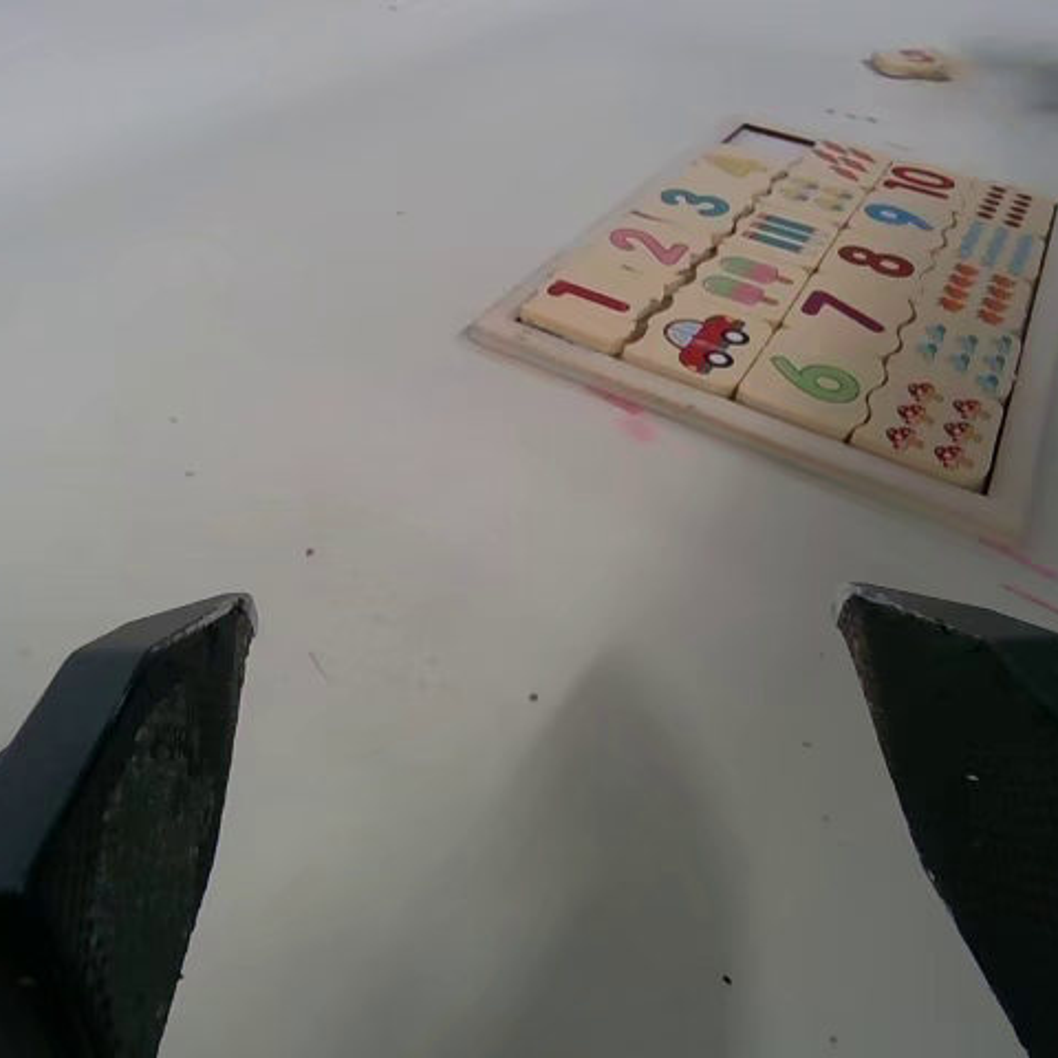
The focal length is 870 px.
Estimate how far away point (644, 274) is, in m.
0.239
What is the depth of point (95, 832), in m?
0.061
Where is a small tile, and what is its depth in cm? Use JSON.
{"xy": [803, 384], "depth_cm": 20.4}
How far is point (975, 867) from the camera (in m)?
0.077
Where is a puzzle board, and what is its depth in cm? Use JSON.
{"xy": [843, 307], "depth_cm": 23.3}
